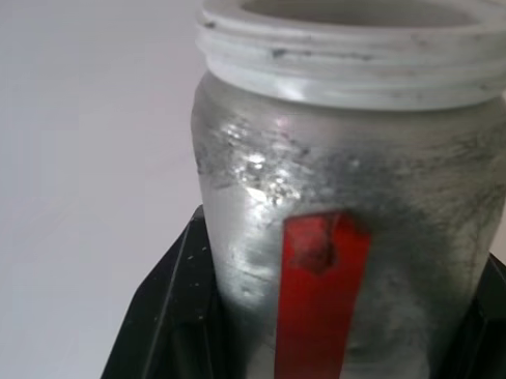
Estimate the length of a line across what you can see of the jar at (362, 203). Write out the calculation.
Actual span: about 4.3 cm
Opposite edges: (202, 193), (500, 213)
Span in the image = sqrt((500 - 202)^2 + (213 - 193)^2) = 299 px
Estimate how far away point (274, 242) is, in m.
0.06
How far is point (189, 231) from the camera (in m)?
0.07
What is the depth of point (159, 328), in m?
0.06
